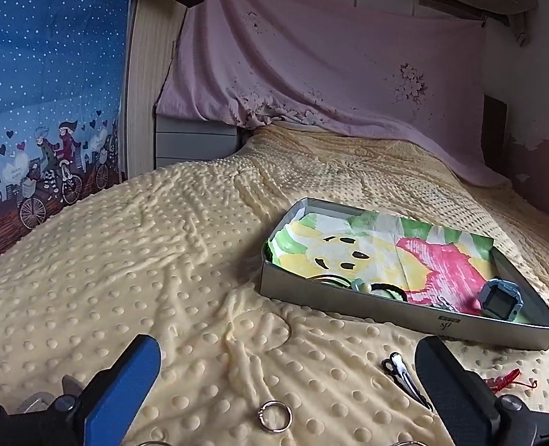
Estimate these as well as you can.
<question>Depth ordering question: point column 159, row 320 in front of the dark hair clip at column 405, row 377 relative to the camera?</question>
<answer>No.</answer>
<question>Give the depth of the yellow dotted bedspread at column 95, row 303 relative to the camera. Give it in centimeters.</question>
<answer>That's 23.6 centimeters.</answer>
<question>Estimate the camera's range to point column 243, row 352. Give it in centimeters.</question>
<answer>Looks like 20.4 centimeters.</answer>
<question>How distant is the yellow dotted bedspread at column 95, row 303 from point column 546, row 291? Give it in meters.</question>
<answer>They're about 0.635 meters apart.</answer>
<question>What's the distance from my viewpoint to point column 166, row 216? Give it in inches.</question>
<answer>Depth: 16.1 inches.</answer>
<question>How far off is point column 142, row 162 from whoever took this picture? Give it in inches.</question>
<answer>The camera is 53.4 inches from point column 142, row 162.</answer>
